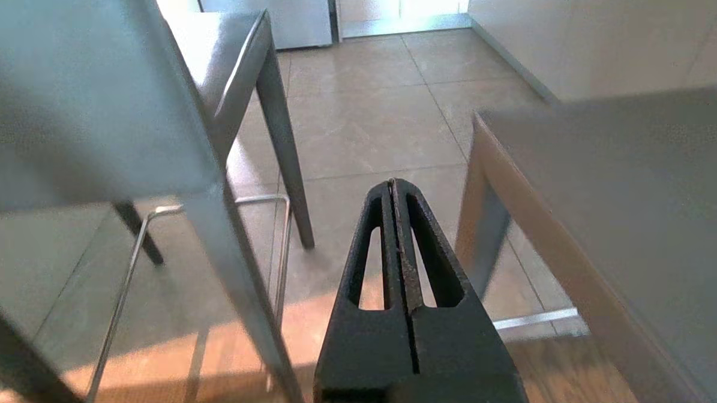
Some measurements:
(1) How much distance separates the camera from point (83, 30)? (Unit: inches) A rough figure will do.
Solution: around 9 inches
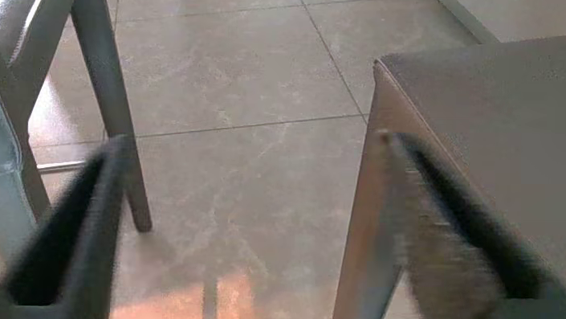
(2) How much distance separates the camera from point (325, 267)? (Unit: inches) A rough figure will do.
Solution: around 34 inches
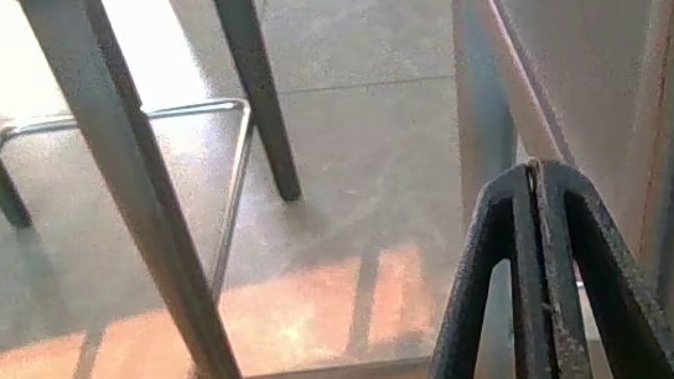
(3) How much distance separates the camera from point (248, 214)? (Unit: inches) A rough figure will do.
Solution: around 45 inches
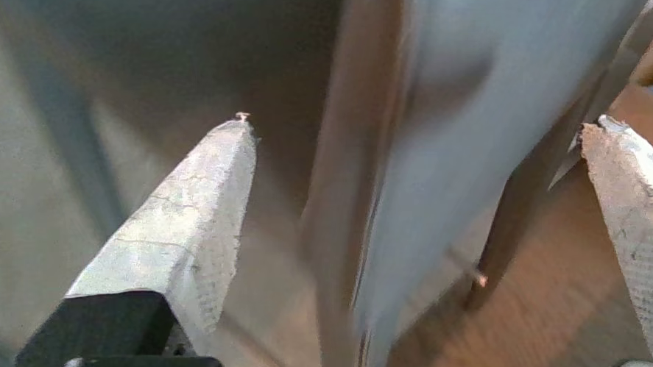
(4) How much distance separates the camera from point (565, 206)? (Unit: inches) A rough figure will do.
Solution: around 39 inches
